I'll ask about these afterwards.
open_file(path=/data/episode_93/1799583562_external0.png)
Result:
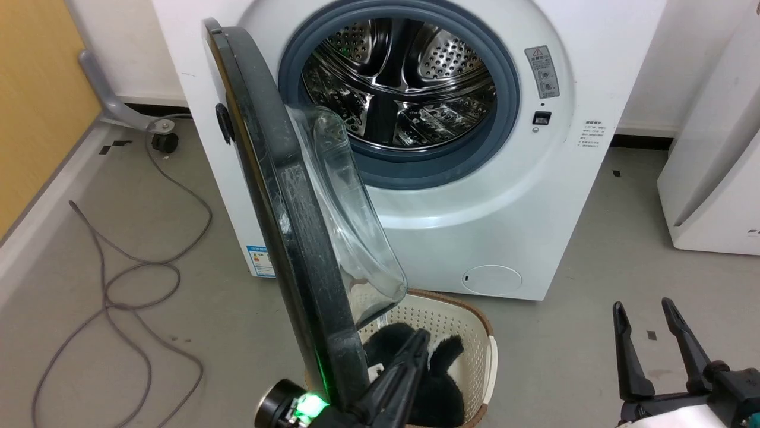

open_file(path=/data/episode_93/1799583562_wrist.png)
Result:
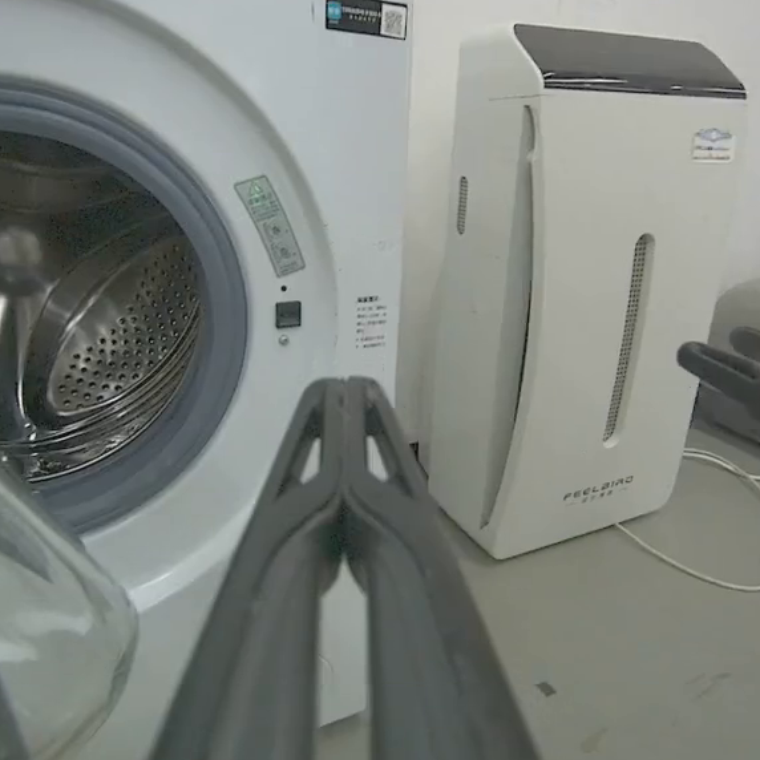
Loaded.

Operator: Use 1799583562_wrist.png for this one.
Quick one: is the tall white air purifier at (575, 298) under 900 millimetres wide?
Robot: Yes.
